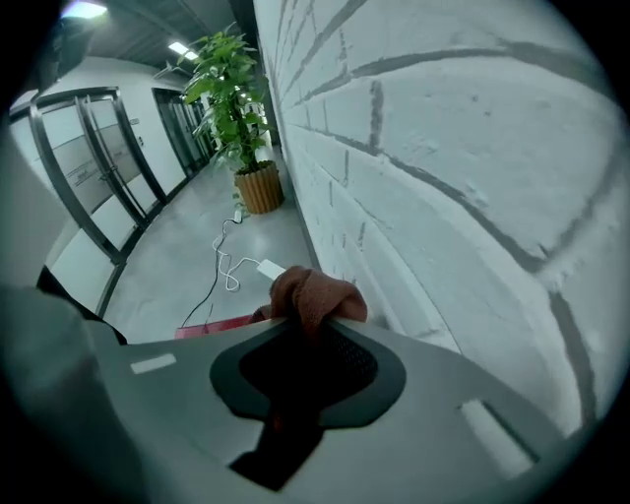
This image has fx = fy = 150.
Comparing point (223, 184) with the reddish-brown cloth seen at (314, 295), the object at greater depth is point (223, 184).
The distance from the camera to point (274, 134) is 2.917 m.
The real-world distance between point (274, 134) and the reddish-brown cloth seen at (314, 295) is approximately 4.068 m.
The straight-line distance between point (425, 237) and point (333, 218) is 0.208 m.
